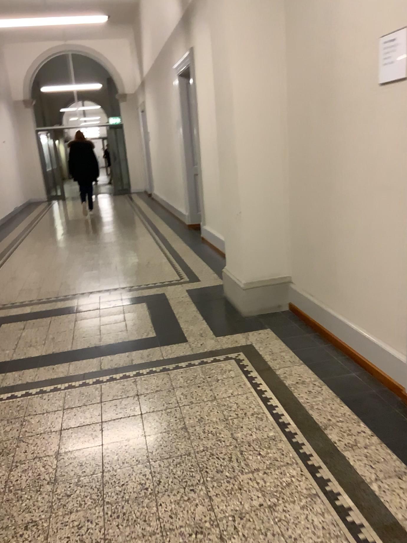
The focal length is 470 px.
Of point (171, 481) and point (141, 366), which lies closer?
point (171, 481)

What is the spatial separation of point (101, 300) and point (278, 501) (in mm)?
2791

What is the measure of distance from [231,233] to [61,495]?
2191 mm

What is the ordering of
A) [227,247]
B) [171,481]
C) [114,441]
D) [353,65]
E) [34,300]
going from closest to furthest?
[171,481]
[114,441]
[353,65]
[227,247]
[34,300]

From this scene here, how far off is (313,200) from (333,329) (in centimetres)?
86

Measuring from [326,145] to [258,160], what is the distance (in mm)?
664

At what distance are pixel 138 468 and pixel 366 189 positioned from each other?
178cm

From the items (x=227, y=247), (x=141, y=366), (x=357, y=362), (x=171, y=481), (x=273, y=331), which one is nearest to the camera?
(x=171, y=481)

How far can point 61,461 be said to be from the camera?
2.11 m

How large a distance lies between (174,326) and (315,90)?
1.88 meters

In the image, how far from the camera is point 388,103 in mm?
2200

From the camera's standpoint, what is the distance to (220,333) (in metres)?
3.37

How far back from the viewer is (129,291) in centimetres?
439

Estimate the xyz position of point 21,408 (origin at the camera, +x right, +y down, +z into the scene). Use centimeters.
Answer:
(-100, 76, 260)

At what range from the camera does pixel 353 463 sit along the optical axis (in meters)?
1.92

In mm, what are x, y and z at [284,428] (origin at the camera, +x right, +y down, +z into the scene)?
(378, 730, 2199)

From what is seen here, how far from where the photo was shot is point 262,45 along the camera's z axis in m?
3.22

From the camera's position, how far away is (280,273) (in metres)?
3.74

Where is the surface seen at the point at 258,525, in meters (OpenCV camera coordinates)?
(0.19, 0.89, 1.65)

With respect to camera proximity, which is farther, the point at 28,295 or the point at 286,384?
the point at 28,295

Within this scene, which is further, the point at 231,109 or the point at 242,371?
the point at 231,109

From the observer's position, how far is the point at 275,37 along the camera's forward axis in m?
3.24

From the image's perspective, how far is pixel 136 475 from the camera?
198 centimetres
